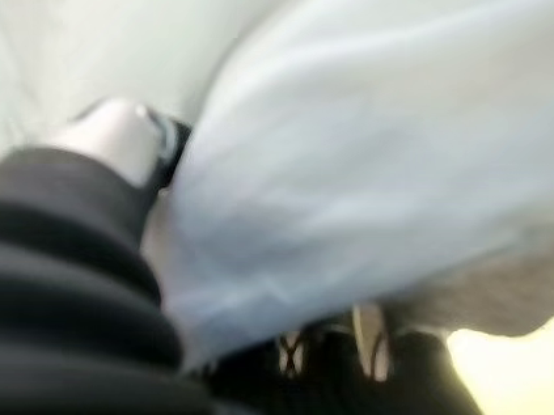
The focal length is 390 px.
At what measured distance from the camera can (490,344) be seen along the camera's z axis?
41.1 cm

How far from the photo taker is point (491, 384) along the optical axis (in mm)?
406

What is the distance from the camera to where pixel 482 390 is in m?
0.409

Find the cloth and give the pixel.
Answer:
(452,135)

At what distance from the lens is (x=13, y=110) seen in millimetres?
268

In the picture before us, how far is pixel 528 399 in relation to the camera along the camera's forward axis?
394 mm
